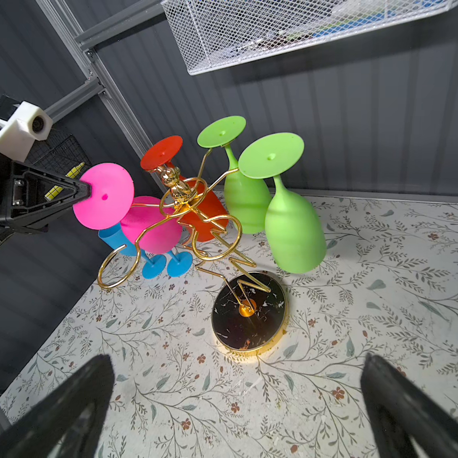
Query: My fingers vs the pink cup at pixel <160, 239>: how far apart, left to right? Round it. Tell me briefly.
Result: Maybe 0.12 m to the left.
Query: Tell me whether the jaws would still fall short of the pink cup at pixel <160, 239> once pushed 0.69 m along their axis.
Result: Nope.
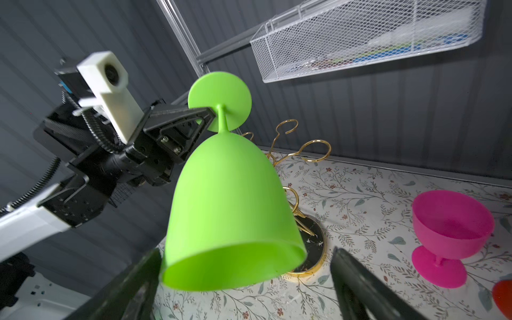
Query: My fingers vs the disc at pixel <219, 88>: how far apart, left to right? Round it. Tell me briefly.
Result: Maybe 0.03 m to the left.
Query: Tell me whether the jaws would still fall short of the disc at pixel <219, 88> once pushed 0.35 m along their axis.
Result: Nope.
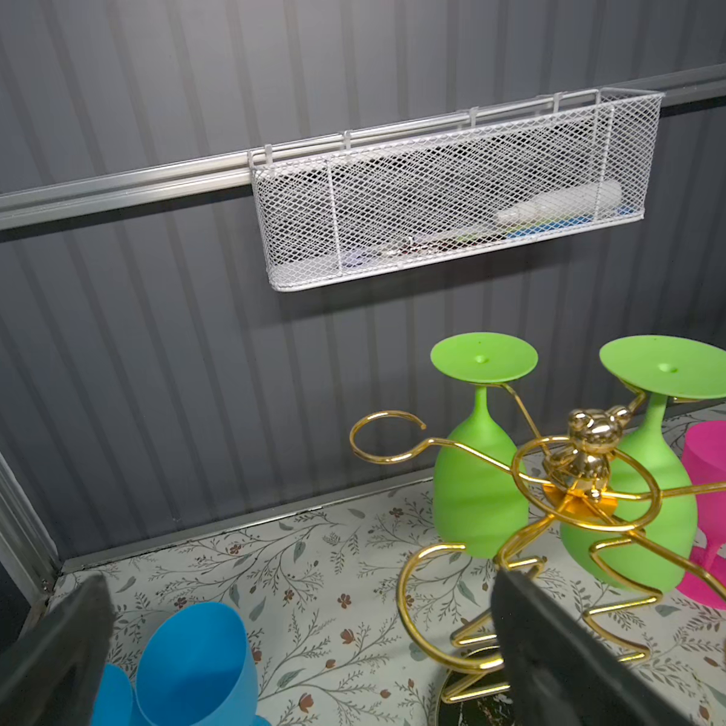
Query: My fingers vs the blue cup at pixel <195, 671>: how far apart, left to right? Round it. Tell me briefly.
Result: Maybe 0.09 m to the left.
Query: Tell me whether the jaws would still fall short of the blue cup at pixel <195, 671> once pushed 0.09 m along their axis.
Result: Yep.
